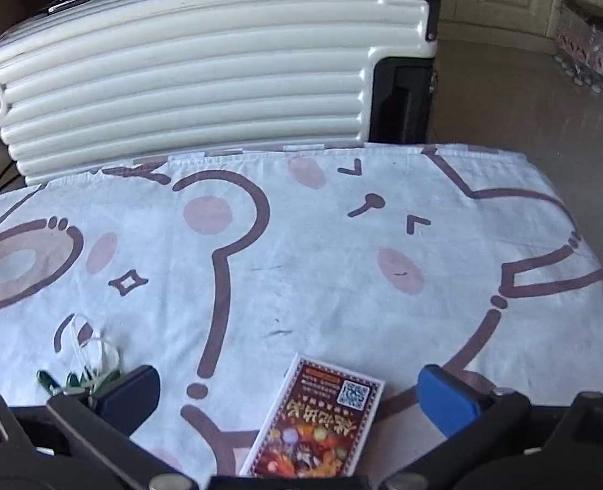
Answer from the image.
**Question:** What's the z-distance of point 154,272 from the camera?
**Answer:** It's about 33.8 centimeters away.

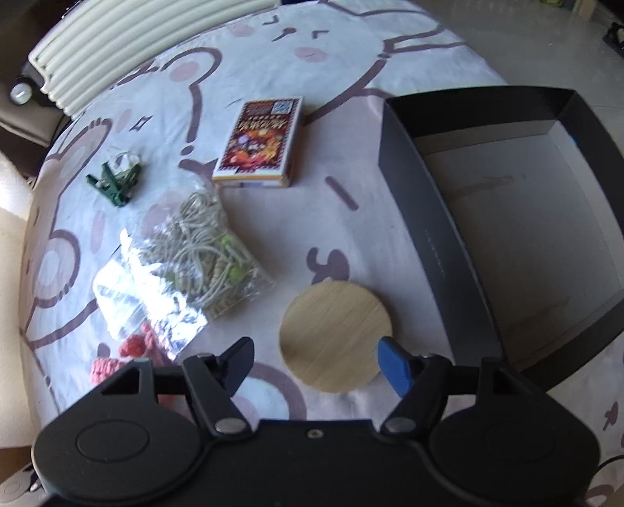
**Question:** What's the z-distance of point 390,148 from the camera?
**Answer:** It's about 17.3 centimeters away.

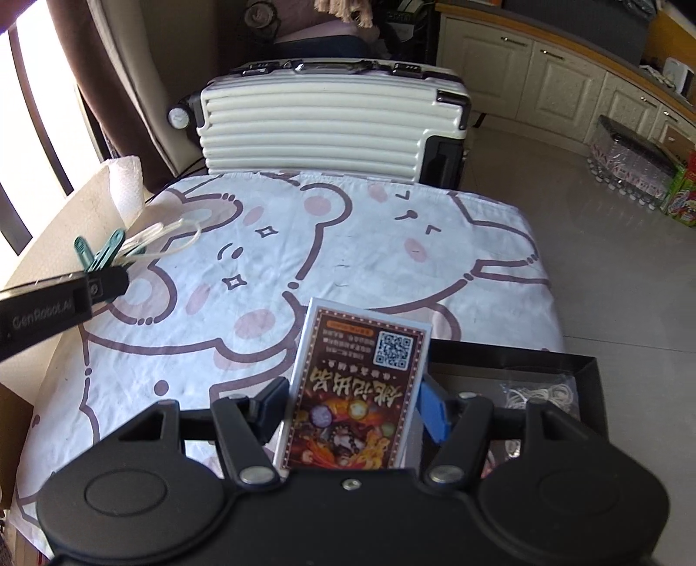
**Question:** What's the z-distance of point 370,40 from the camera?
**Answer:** It's about 58.2 centimeters away.

